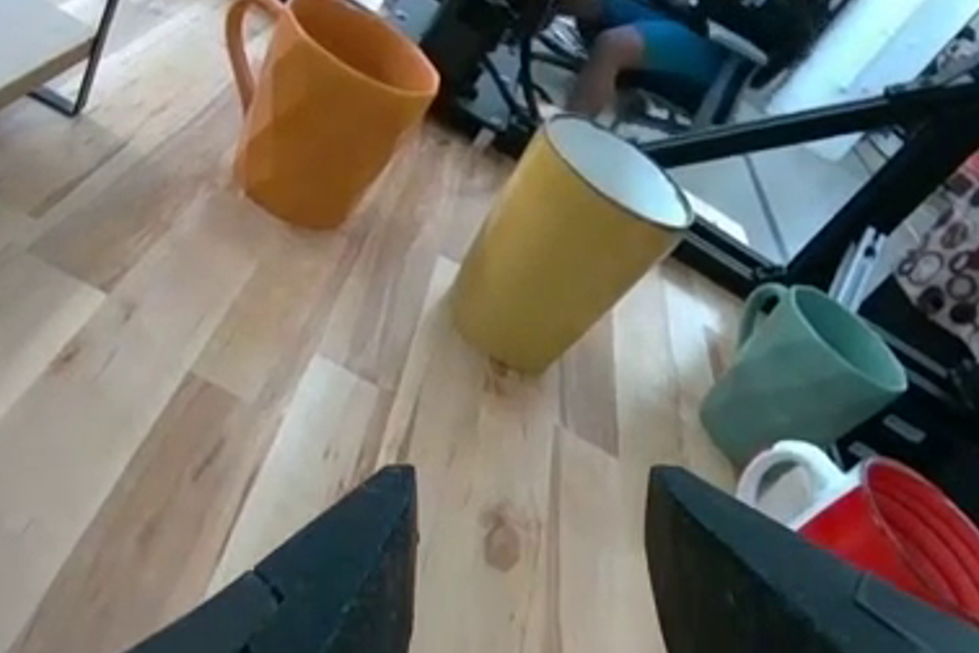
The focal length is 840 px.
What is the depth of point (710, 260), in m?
0.74
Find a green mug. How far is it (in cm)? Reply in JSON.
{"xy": [814, 377], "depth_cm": 48.7}
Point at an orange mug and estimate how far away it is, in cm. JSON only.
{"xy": [343, 94], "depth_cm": 40.9}
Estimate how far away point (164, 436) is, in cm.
31.7
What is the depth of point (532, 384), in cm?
47.6
